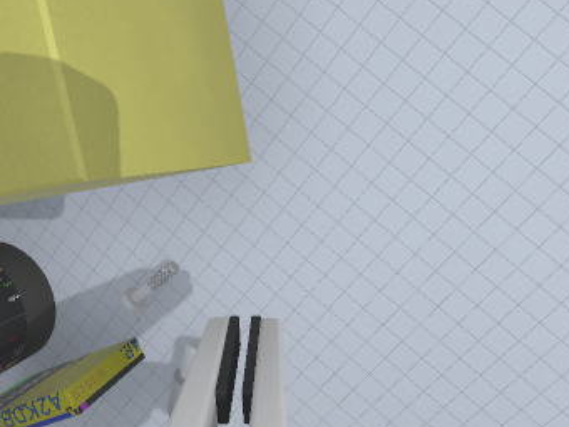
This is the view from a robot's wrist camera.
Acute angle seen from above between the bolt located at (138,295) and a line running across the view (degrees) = 39°
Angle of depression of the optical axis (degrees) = 74°
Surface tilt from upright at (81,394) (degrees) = 1°
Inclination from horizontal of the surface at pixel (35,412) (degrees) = 1°
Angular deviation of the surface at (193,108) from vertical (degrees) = 0°
